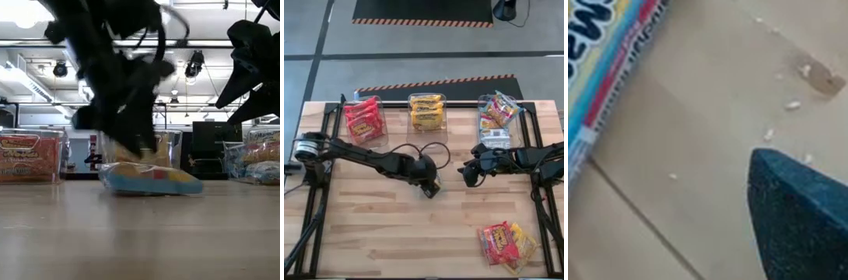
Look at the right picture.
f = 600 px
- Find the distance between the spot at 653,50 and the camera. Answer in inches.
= 9.7
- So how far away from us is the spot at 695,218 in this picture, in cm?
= 22.4
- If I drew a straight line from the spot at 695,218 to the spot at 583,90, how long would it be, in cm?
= 6.2
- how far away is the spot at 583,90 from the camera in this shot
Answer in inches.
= 8.5
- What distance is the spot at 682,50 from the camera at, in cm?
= 24.4
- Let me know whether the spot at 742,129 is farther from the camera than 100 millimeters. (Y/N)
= Y
